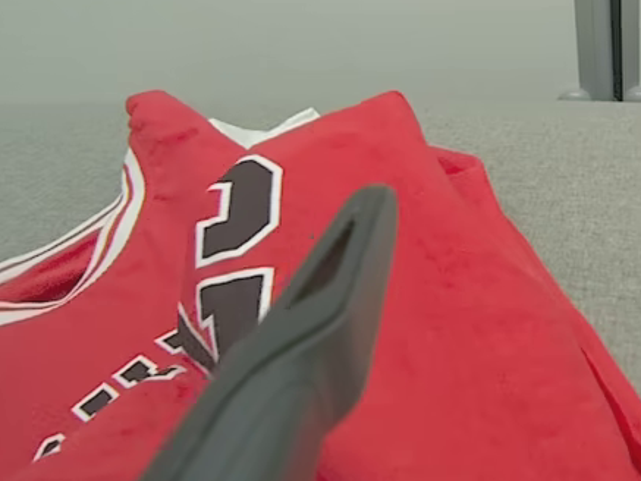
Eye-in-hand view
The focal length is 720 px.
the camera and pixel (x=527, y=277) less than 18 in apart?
Yes

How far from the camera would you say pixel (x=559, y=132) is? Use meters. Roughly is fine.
Roughly 0.38 m from the viewpoint.

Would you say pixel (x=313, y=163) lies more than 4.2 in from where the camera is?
Yes

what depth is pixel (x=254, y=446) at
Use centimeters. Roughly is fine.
About 7 cm from the camera.

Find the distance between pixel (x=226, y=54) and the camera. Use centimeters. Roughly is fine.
Close to 88 cm.

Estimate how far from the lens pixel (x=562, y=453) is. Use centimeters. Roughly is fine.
It's about 18 cm away.

